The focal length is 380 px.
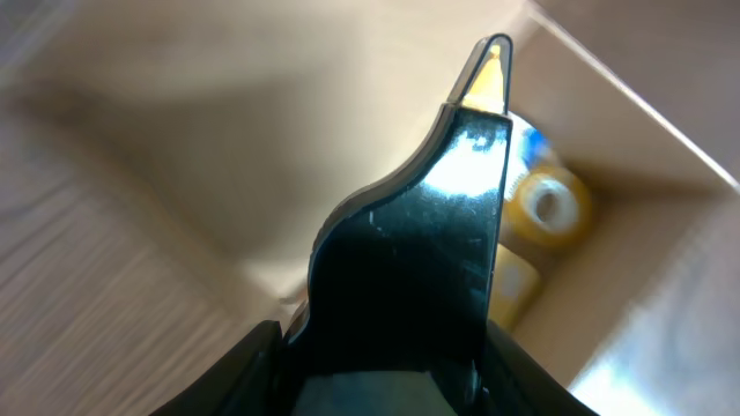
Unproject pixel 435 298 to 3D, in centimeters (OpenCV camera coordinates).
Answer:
(1.2, 1.8, 7.5)

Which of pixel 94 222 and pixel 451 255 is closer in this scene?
pixel 451 255

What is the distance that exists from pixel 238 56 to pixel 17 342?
0.27 meters

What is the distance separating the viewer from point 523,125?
0.859 ft

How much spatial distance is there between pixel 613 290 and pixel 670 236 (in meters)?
0.04

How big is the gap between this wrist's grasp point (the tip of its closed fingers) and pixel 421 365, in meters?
0.02

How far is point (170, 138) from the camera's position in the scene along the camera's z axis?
281 mm

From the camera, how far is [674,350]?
0.28 m

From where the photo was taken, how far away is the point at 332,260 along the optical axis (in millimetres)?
74

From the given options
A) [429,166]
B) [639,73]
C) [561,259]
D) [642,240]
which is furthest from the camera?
[639,73]

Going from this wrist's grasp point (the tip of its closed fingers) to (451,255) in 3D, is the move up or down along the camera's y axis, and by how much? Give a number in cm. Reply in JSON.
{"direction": "up", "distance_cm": 2.4}

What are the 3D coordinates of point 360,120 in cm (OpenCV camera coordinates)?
(-1.0, -6.5, 27.8)

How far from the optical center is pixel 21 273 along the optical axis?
27.7 cm

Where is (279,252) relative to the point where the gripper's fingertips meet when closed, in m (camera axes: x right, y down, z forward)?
(-0.069, -0.001, 0.184)

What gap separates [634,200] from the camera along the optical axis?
0.23 m

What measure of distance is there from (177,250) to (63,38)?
0.602 ft

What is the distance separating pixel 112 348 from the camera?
0.904ft

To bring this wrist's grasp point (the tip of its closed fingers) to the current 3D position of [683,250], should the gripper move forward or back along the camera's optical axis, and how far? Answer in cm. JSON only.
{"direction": "forward", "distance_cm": 8.2}

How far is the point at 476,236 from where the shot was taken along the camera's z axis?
74 mm

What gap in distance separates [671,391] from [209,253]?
362 millimetres

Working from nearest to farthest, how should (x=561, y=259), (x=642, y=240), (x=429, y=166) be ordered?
(x=429, y=166), (x=642, y=240), (x=561, y=259)

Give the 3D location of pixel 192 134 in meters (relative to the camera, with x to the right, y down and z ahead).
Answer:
(-0.136, -0.056, 0.281)

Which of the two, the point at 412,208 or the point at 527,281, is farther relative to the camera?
the point at 527,281

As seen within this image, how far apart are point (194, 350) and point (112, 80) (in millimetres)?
213

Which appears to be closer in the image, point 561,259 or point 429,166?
point 429,166

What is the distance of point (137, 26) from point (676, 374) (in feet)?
1.60

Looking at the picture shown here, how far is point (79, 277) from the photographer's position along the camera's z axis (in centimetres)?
27.7
